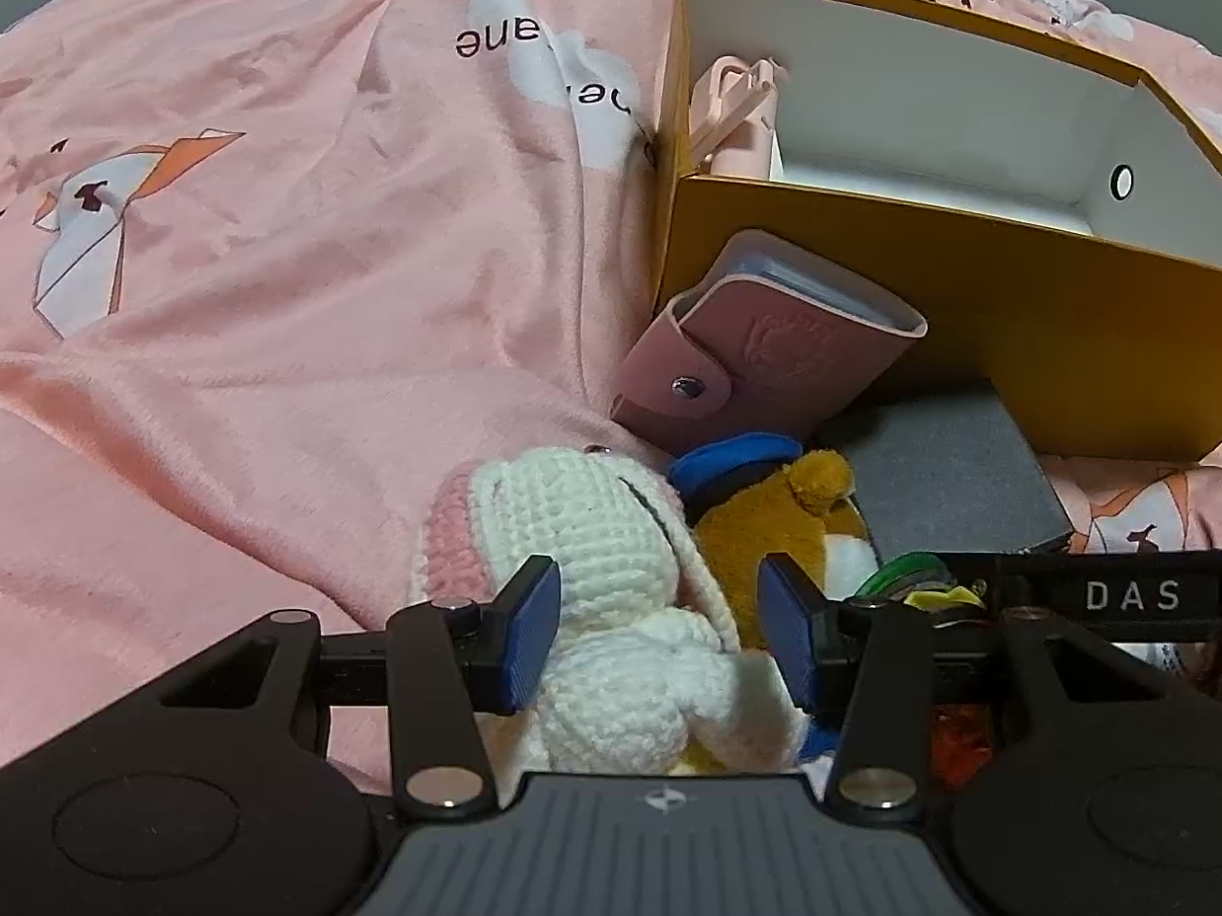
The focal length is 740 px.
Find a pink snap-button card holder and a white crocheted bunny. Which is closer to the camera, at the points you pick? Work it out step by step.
Pink snap-button card holder: pixel (760, 355), depth ~ 22.6 cm
White crocheted bunny: pixel (602, 587), depth ~ 16.8 cm
Depths: 16.8 < 22.6
Answer: white crocheted bunny
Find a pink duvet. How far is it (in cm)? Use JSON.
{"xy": [286, 350], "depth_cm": 23.0}
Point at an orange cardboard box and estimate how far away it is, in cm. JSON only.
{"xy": [1036, 321], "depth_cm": 23.8}
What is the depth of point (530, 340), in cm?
27.7
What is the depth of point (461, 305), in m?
0.27
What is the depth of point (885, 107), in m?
0.40
